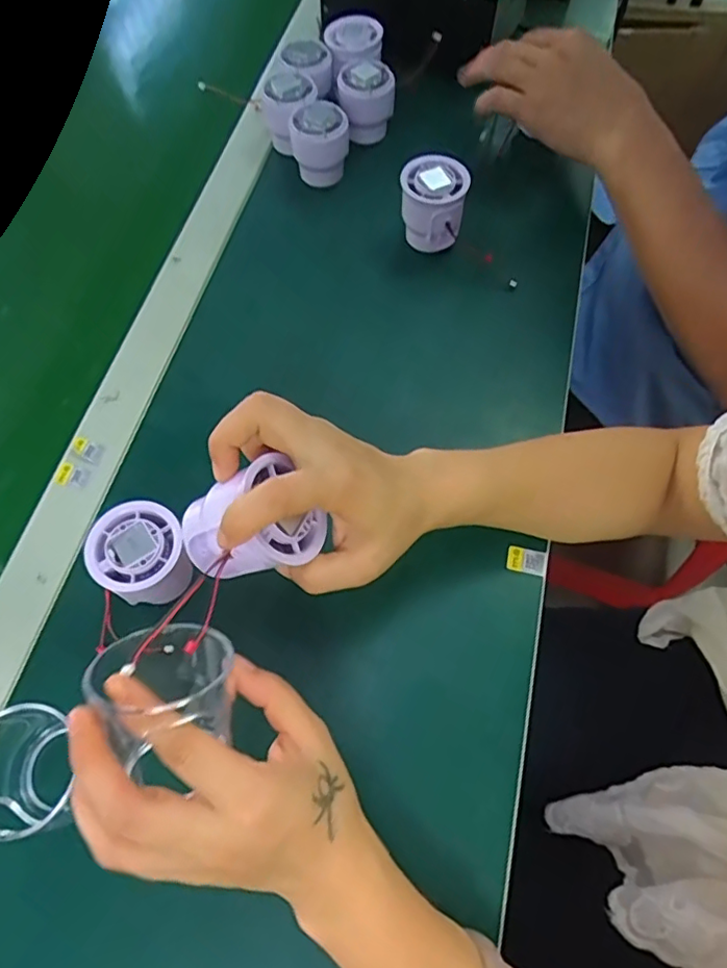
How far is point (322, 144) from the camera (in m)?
0.492
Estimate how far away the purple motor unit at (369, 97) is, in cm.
53.7
